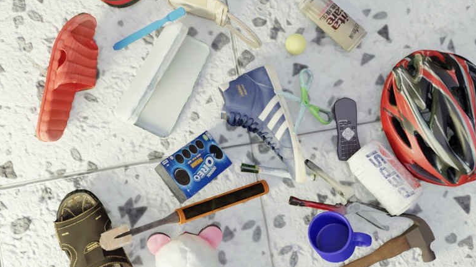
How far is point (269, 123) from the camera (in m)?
1.007
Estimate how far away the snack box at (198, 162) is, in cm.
103.0
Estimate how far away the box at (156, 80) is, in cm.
106.9
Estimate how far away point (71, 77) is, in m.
1.003
